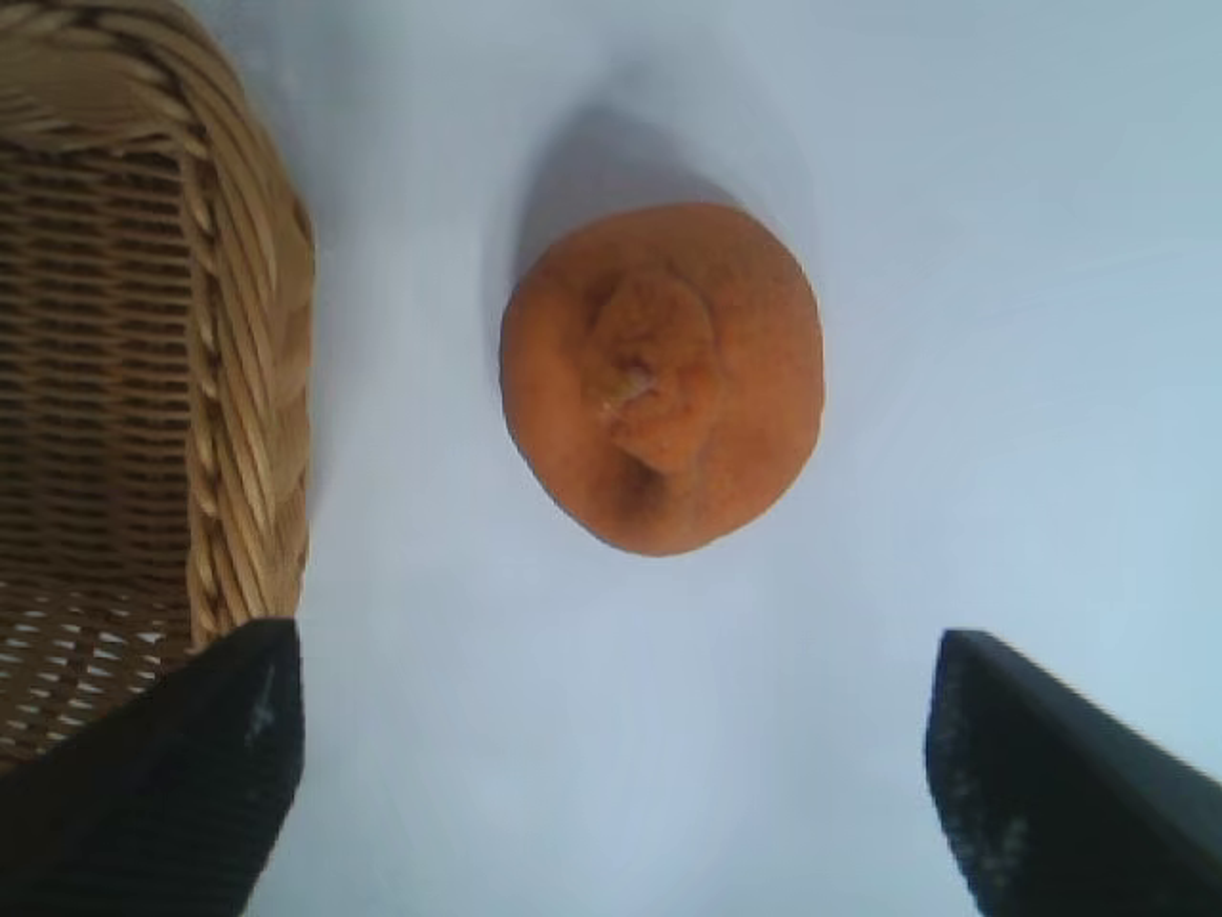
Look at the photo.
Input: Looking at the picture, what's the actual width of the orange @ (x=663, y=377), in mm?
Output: Somewhere near 77mm.
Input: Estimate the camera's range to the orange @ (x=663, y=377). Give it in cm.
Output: 19.2cm from the camera.
